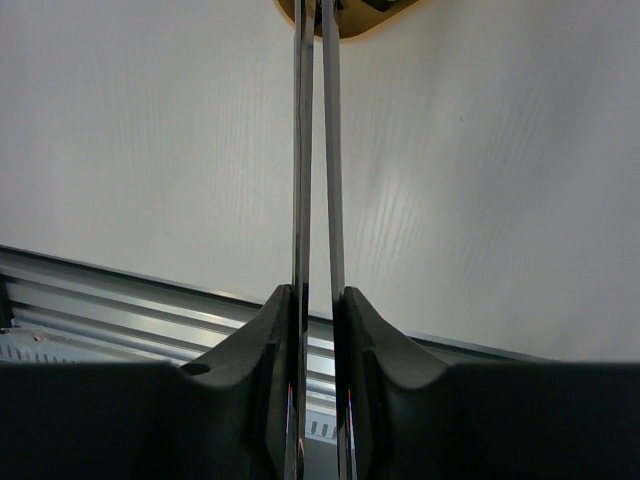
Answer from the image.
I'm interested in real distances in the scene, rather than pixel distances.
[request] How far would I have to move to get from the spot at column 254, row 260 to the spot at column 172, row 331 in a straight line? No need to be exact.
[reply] roughly 12 cm
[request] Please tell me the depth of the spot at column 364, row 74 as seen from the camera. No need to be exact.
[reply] roughly 25 cm
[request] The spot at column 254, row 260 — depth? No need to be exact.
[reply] roughly 32 cm
